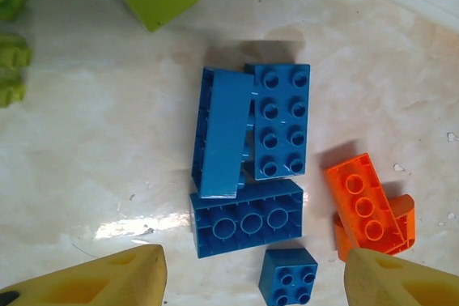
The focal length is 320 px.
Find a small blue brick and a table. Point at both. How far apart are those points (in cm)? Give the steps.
Small blue brick: at (288, 276), depth: about 20.6 cm
Table: at (97, 159), depth: about 16.8 cm
Offset across the image: about 13.1 cm
Depth offset = 20.6 - 16.8 = 3.8 cm
Straight-line distance = sqrt(offset across the image^2 + depth offset^2) = sqrt(13.1^2 + 3.8^2) = 13.6 cm
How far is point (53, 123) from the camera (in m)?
0.157
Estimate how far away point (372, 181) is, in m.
0.209
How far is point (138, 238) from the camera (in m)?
0.188
